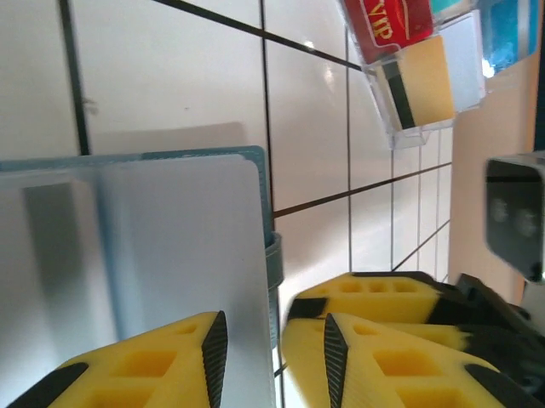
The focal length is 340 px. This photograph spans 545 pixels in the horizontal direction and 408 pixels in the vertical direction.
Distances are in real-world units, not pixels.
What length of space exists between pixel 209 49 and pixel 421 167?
35.3cm

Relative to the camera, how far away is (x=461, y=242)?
634 millimetres

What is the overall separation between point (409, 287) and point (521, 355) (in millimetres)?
51

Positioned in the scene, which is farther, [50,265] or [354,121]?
[354,121]

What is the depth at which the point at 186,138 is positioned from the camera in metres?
0.146

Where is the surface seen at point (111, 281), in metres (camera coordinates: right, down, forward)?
(-0.053, 0.025, 0.111)

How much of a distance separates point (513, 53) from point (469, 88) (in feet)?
0.185

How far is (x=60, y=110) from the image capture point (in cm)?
10.7

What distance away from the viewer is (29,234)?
3.64 inches

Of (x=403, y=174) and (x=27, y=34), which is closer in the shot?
(x=27, y=34)

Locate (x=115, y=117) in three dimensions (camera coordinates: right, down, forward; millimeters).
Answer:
(-56, -32, 121)

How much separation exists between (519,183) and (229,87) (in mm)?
128

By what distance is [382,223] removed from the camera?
0.335 metres

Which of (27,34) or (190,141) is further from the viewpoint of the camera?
(190,141)

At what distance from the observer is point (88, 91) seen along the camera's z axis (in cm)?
11.4

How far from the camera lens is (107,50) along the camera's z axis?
0.118 m

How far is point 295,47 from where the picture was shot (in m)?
0.204
